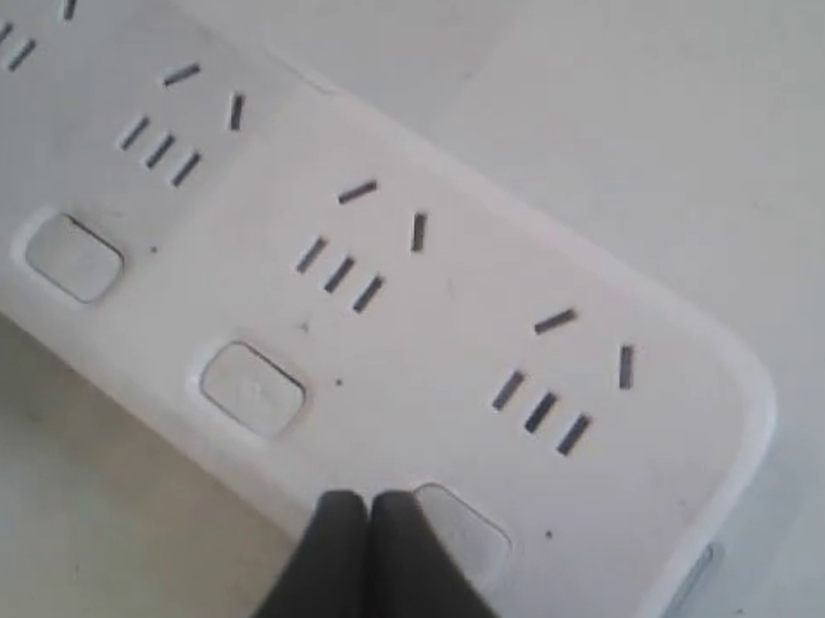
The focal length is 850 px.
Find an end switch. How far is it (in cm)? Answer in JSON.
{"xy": [466, 534], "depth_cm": 13.1}
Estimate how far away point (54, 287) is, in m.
0.145
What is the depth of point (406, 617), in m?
0.093
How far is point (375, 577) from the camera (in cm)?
10.5
